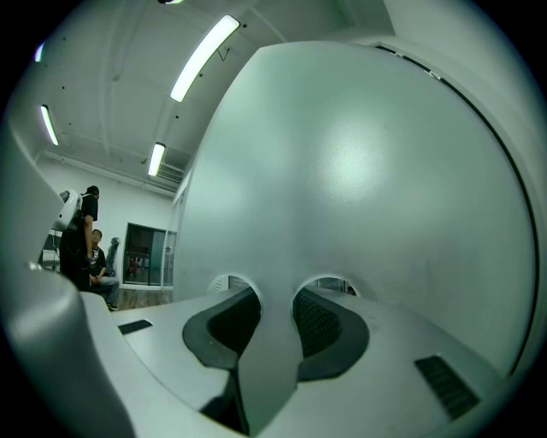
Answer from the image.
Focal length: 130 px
Q: Report the depth value at pixel 169,204. Measure in m.
A: ~3.48 m.
Q: Roughly how far is pixel 207,121 from pixel 175,151 in the actual scene in m?
A: ~1.37 m.
Q: How much farther away does pixel 207,121 sit than pixel 201,108 in m?
A: ~0.28 m.
Q: Which is further off, pixel 198,126 or pixel 180,172?
A: Pixel 180,172.
